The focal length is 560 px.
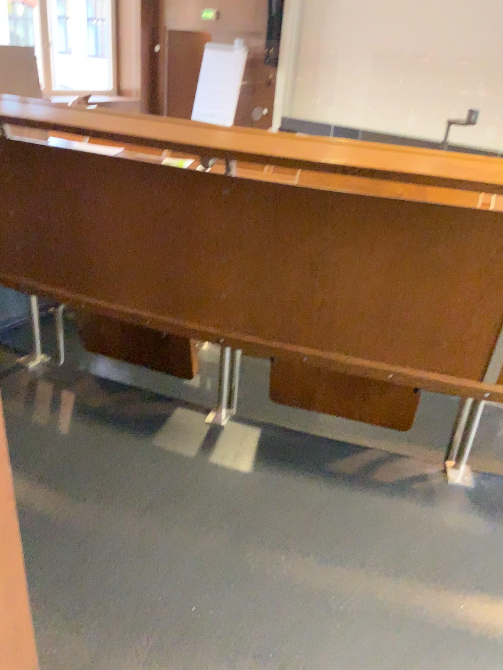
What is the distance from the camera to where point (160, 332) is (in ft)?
5.08

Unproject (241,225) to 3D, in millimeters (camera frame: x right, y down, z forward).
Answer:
(-22, -234, 1275)

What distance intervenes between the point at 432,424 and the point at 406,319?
0.95 metres

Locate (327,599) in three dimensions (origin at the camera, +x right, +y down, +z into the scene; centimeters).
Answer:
(15, 52, 107)

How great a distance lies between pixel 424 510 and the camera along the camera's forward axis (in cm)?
135

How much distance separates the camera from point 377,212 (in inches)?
46.6

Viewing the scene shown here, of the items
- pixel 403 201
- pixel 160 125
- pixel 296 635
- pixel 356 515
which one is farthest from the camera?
pixel 356 515

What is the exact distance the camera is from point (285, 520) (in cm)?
128

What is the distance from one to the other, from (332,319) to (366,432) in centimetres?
67

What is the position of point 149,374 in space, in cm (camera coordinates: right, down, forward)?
(-38, 17, 208)

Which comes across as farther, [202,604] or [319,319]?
[319,319]

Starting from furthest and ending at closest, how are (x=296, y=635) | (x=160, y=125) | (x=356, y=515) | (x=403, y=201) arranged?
(x=356, y=515) > (x=160, y=125) > (x=403, y=201) > (x=296, y=635)

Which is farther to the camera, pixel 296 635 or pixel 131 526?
pixel 131 526

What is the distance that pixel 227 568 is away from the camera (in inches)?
44.2

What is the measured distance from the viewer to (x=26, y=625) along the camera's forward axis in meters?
0.74

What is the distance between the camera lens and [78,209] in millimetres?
1416

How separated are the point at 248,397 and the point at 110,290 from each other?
2.95 ft

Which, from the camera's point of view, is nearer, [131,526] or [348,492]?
[131,526]

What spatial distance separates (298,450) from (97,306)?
0.68 meters

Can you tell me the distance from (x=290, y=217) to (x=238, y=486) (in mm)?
660

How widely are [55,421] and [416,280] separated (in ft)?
3.36

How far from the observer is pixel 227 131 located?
3.73 feet

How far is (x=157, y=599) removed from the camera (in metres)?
1.04
